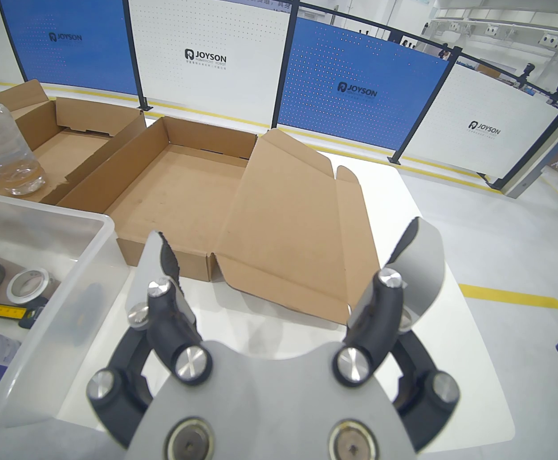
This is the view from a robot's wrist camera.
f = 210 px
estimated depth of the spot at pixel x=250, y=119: 7.6 feet
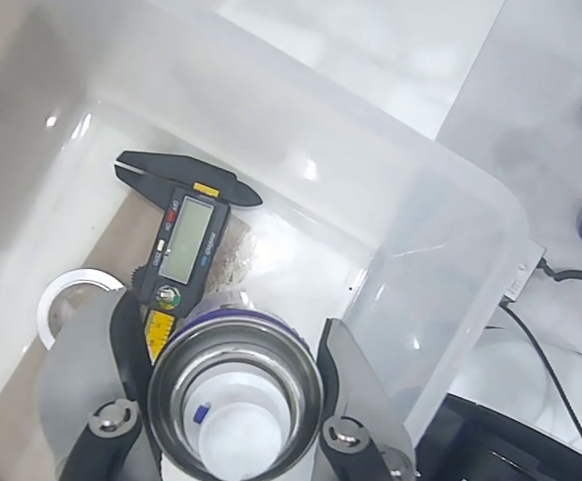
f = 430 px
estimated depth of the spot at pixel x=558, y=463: 2.2 feet
